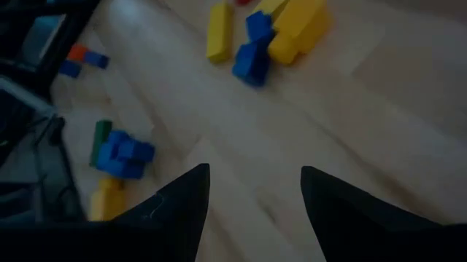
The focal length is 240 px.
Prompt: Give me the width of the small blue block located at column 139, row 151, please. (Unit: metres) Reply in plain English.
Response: To grasp the small blue block located at column 139, row 151, the gripper must open about 0.024 m.

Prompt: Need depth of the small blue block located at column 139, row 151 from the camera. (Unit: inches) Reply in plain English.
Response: The estimated depth of the small blue block located at column 139, row 151 from the camera is 11.8 in.

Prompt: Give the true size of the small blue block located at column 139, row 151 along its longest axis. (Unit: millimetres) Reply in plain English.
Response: Based on the photo, the length of the small blue block located at column 139, row 151 is estimated at 44 mm.

